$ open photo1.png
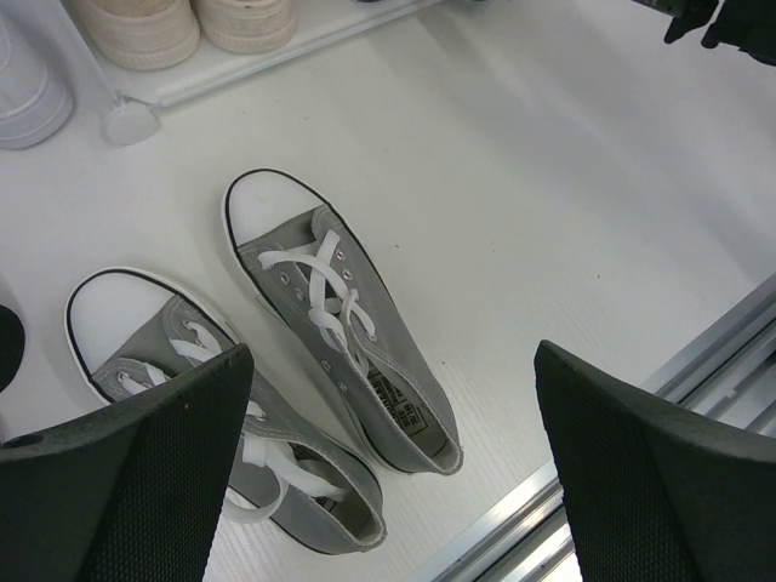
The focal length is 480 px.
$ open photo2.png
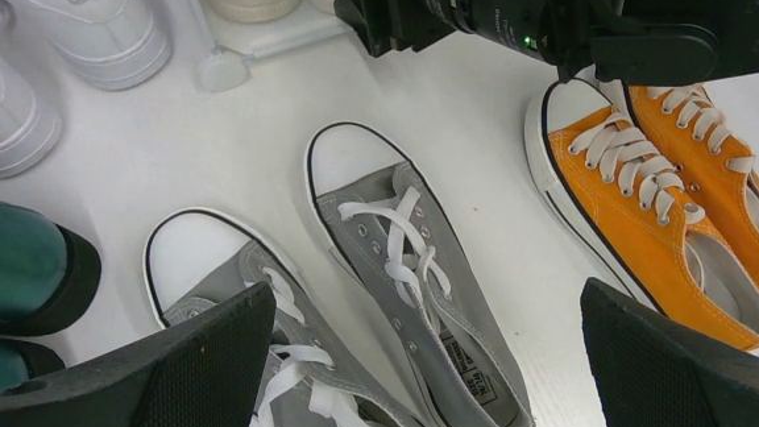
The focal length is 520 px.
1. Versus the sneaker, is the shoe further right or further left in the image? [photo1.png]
right
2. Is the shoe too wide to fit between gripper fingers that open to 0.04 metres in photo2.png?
yes
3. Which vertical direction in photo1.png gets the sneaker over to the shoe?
down
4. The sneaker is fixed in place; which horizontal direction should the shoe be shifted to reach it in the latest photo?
left
